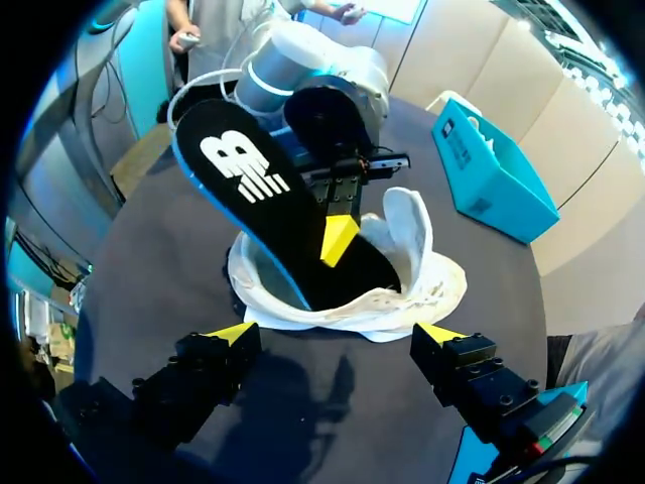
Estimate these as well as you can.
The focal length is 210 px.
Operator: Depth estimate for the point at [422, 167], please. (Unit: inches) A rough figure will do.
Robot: ~17 in.
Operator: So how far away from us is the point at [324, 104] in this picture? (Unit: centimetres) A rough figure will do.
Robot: ~14 cm.
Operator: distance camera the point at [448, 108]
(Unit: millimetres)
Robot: ~455 mm.
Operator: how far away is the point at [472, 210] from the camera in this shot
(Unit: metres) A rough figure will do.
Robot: ~0.38 m.
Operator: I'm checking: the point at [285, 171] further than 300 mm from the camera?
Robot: No.
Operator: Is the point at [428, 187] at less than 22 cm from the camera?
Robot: No.
